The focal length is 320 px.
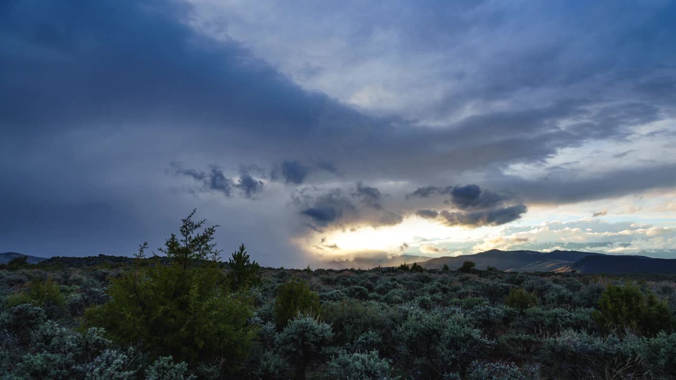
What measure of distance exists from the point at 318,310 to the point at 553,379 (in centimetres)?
594

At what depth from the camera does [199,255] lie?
6.69 meters

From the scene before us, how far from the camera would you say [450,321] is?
26.2 ft

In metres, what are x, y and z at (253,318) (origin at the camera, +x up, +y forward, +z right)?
(-3.39, 8.43, -2.22)

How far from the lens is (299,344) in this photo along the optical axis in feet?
23.9

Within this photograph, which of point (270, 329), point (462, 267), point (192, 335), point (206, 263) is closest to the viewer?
point (192, 335)

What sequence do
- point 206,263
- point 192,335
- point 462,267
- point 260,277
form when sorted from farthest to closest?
point 462,267
point 260,277
point 206,263
point 192,335

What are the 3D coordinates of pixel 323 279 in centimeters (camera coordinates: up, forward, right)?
(-787, 2794, -127)

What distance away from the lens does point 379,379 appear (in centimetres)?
545

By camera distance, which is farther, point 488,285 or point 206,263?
point 488,285

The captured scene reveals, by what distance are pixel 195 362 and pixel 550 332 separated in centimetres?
1055

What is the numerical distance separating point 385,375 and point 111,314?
5145mm

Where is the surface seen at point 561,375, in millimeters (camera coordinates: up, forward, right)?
(-4149, 7141, 4987)

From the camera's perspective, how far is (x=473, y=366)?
6.74 metres

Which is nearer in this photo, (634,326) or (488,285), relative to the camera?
(634,326)

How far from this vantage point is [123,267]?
6.86 meters

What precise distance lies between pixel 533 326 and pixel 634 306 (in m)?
2.91

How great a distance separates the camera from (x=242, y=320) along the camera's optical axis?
6.48m

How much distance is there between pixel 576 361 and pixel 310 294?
688cm

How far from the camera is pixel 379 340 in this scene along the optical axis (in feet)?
26.1

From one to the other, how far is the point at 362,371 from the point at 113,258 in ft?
201

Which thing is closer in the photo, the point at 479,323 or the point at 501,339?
the point at 501,339

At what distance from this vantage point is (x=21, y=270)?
3053cm
